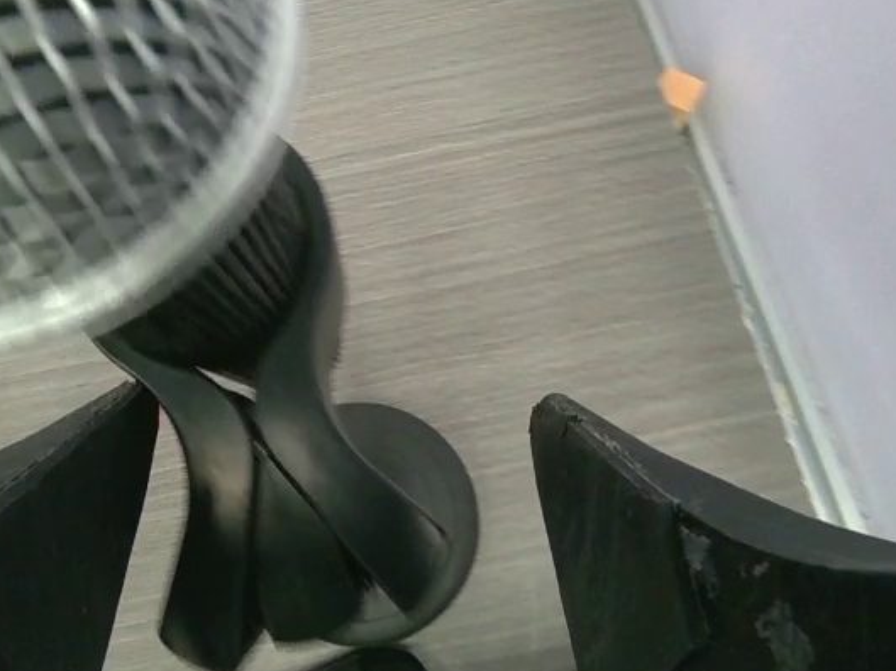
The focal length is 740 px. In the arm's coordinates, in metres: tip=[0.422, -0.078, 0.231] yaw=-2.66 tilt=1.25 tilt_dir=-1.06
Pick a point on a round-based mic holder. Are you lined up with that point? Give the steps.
Round-based mic holder: at (332, 519)
Where the gripper would land if lowered vertically: (339, 401)
Offset right in the image ≈ 0.000 m
Offset up in the image ≈ -0.025 m
Image right, in the arm's axes = (cos(yaw), sin(yaw)) = (cos(-2.66), sin(-2.66)) = (-0.886, -0.463)
Image up, in the arm's axes = (-sin(yaw), cos(yaw)) = (0.463, -0.886)
Move = offset right × image right + offset up × image up = 0.000 × (-0.886, -0.463) + (-0.025) × (0.463, -0.886) = (-0.012, 0.022) m
New position = tip + move = (0.422, -0.078) + (-0.012, 0.022) = (0.410, -0.056) m
Length of the move = √((-0.012)² + 0.022²) = 0.025 m
Lined up (within 0.02 m)? 0.025 ≥ 0.02, so no
